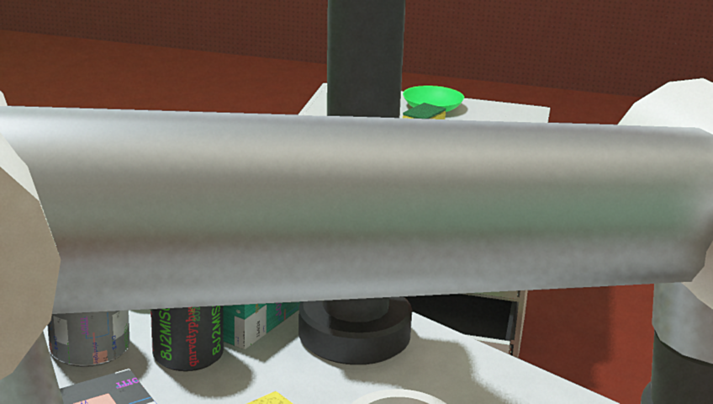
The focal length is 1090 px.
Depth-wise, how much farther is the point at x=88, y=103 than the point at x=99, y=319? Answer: About 2.949m.
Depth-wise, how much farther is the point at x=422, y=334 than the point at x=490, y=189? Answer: About 0.644m.
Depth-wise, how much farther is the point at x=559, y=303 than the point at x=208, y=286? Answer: About 2.343m.
